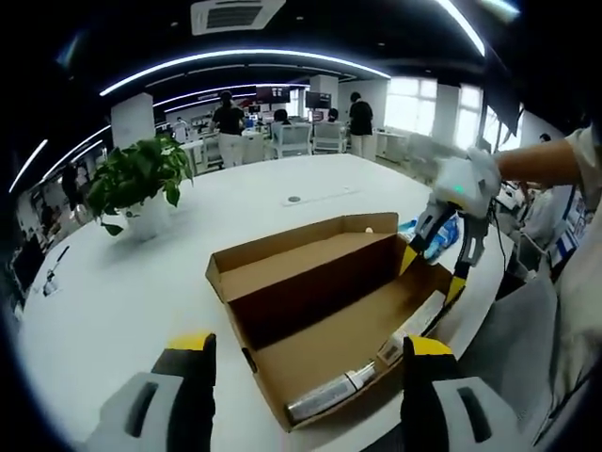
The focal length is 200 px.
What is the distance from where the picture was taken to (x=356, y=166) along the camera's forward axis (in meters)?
0.998

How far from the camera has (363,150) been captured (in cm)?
339.9

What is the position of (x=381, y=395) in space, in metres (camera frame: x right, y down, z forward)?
(0.091, 0.193, 0.190)

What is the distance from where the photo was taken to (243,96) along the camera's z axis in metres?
4.632

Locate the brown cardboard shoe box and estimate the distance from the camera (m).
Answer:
[320, 311], 0.299 m

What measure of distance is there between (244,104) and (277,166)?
5.782 metres

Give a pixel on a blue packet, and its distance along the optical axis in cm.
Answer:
(444, 237), 42.7 cm

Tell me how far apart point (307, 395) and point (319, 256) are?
0.644 ft

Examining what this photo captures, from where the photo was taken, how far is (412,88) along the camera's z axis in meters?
3.279

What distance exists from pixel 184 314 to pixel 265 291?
183mm

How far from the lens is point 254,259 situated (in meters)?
0.367

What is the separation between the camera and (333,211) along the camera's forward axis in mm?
569

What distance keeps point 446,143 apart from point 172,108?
7.607m

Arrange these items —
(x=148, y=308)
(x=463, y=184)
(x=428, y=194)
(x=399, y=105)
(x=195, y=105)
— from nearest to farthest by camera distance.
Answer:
(x=463, y=184) < (x=148, y=308) < (x=428, y=194) < (x=399, y=105) < (x=195, y=105)

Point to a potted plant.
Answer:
(140, 178)

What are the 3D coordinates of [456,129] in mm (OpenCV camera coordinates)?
(3221, -2560, 2903)

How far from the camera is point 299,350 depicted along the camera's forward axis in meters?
0.245

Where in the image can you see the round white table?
(122, 291)

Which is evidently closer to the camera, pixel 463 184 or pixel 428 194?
pixel 463 184

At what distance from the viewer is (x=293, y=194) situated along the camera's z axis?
2.172ft

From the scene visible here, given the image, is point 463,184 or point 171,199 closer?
point 463,184
